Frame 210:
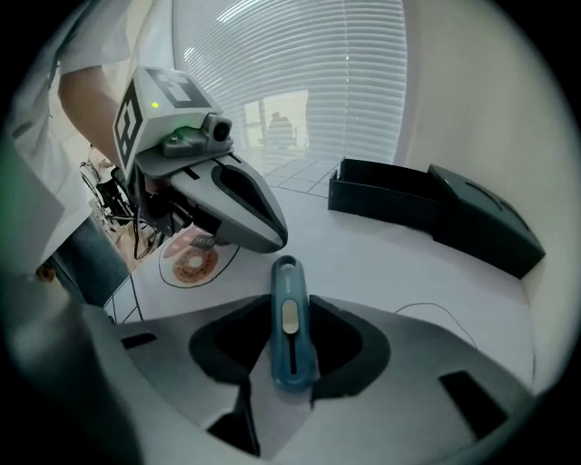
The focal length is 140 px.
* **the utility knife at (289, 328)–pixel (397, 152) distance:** 42.0 cm
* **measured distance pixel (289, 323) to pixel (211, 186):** 11.6 cm
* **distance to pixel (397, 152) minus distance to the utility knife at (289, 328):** 17.9 cm
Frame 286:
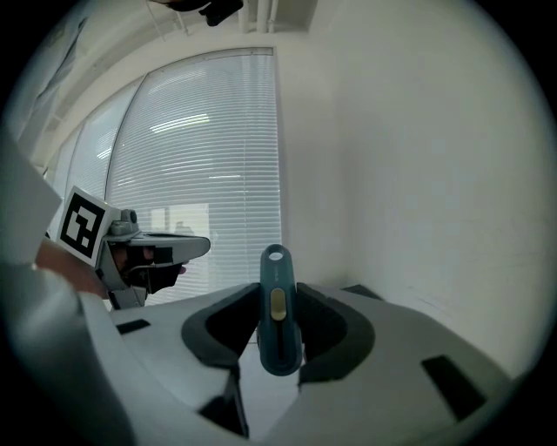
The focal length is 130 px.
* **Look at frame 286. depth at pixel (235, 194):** 52.7 cm
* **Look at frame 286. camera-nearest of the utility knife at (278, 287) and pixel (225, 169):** The utility knife at (278, 287)
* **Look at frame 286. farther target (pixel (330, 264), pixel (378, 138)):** Pixel (330, 264)
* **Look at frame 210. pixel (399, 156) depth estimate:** 26.6 cm
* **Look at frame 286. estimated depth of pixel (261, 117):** 53.4 cm
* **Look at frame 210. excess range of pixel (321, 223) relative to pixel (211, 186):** 8.7 cm
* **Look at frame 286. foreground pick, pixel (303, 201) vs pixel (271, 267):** Pixel (271, 267)
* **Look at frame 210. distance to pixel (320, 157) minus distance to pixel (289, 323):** 31.9 cm
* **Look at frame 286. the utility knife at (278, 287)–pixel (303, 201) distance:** 45.0 cm
